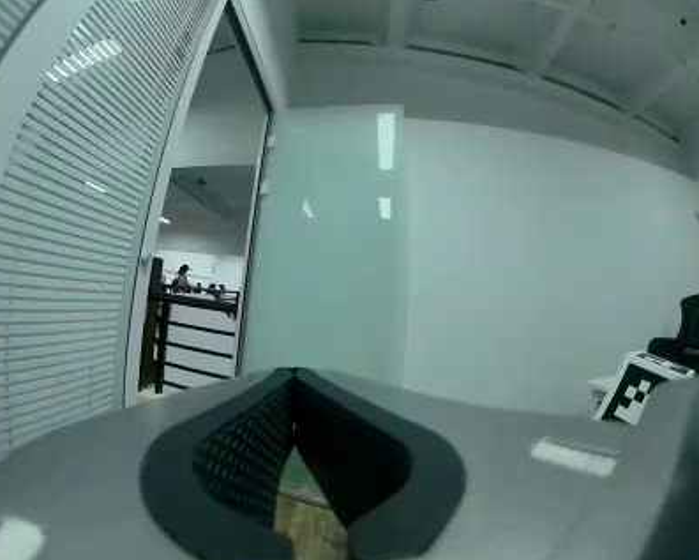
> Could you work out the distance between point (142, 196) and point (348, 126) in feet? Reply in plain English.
Estimated: 4.6ft.
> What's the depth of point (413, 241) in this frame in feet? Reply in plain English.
Looks like 5.9ft.
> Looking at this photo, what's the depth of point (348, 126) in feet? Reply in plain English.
I'd estimate 5.1ft.
